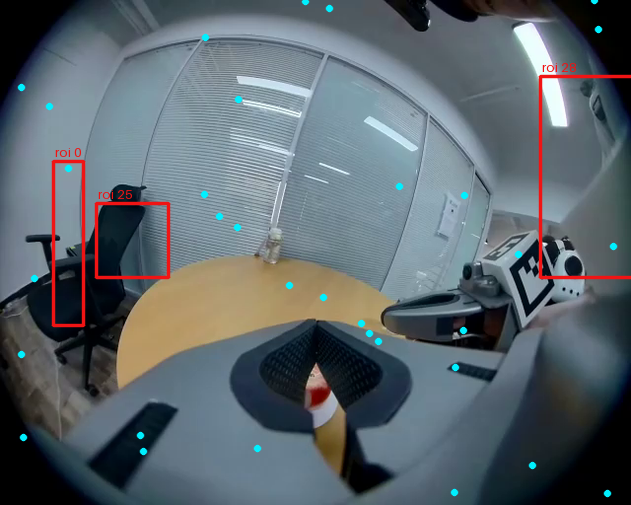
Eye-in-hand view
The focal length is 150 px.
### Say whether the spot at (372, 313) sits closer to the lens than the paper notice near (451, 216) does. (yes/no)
yes

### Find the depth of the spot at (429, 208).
1131 mm

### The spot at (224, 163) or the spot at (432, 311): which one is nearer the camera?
the spot at (432, 311)

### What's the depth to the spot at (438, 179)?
1075 mm

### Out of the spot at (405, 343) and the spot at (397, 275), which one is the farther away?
the spot at (397, 275)

